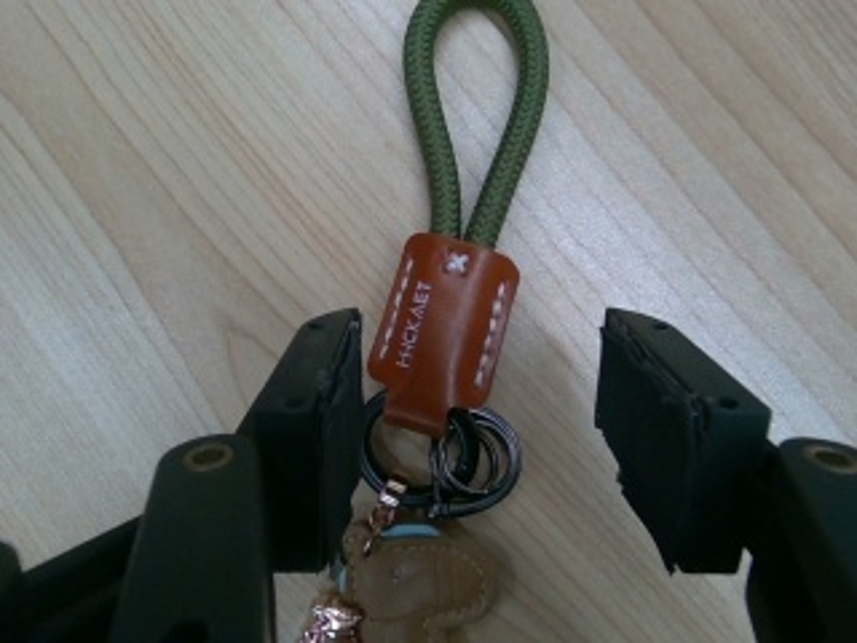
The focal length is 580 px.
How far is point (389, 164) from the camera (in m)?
0.14
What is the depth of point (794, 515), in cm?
6.1
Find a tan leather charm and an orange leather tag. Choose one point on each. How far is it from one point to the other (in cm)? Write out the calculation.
Tan leather charm: at (424, 582), depth ≈ 12.4 cm
Orange leather tag: at (435, 349), depth ≈ 11.7 cm
Offset across the image ≈ 5.0 cm
Depth offset = 12.4 - 11.7 = 0.7 cm
Total distance = √(offset across the image² + depth offset²) = √(5.0² + 0.7²) = 5.0 cm
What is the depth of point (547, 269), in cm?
13.2
